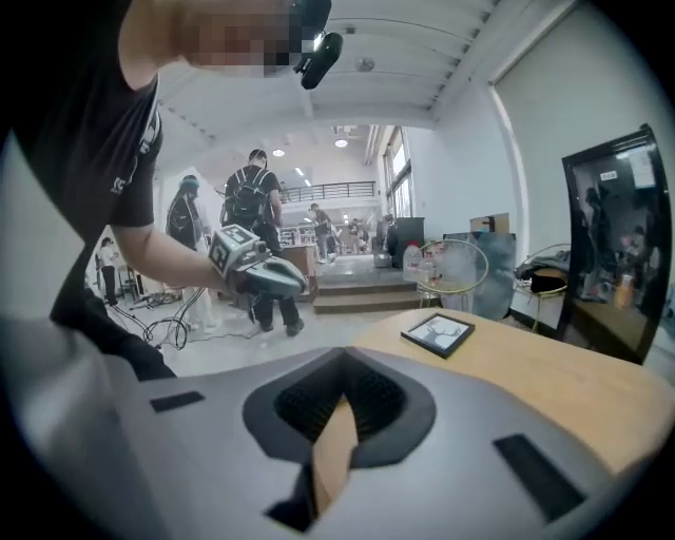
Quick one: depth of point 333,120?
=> 1.95 metres
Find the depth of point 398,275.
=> 2.33 metres
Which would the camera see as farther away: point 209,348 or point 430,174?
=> Point 430,174
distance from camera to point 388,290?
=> 2.01 metres
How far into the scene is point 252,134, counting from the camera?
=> 1.98 metres
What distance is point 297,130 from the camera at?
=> 2.04 metres
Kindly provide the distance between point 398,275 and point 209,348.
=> 2.44 metres
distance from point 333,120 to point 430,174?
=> 1.94 metres
